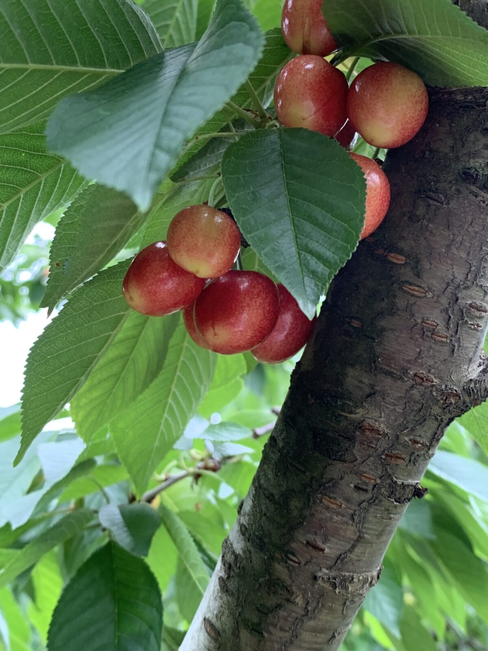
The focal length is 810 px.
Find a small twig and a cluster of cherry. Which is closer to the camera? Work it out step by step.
Small twig: pixel (189, 472), depth ~ 41.4 cm
Cluster of cherry: pixel (215, 290), depth ~ 23.2 cm
Comparison: 23.2 < 41.4
Closer: cluster of cherry
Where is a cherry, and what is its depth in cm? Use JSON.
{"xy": [237, 311], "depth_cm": 22.3}
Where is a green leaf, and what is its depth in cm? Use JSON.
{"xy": [71, 350], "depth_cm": 24.3}
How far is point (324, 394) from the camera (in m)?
0.220
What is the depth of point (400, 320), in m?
0.216
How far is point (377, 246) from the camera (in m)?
0.221
